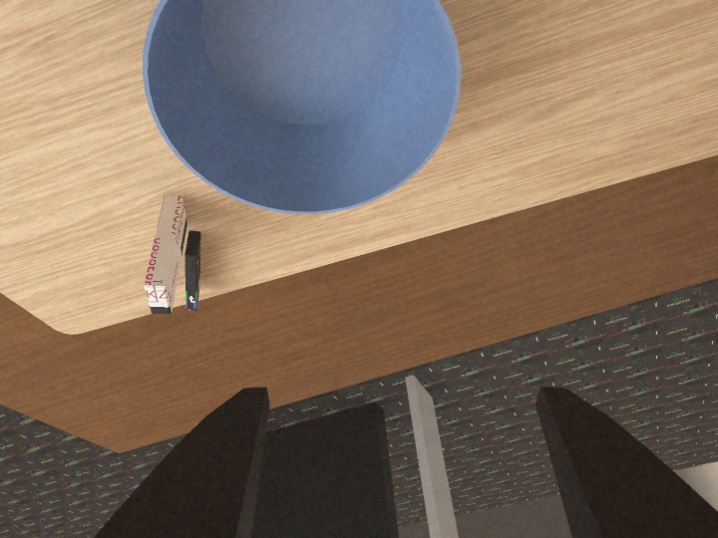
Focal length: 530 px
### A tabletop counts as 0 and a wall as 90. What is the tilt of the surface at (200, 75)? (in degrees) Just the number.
63

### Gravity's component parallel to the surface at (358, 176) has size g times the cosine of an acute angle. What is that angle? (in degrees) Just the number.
8

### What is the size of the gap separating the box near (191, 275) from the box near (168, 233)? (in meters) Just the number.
0.004

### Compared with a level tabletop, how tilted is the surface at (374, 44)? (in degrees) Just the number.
0

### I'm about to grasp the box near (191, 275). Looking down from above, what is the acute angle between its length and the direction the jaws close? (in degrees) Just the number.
77

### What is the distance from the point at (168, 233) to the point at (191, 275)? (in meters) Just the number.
0.044

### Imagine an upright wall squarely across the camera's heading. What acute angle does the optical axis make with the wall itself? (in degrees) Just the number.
50

